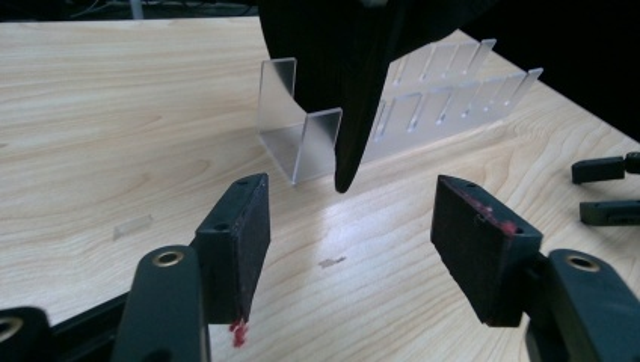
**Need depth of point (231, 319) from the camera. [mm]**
75

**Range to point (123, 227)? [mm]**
199

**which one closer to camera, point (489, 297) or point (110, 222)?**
point (489, 297)

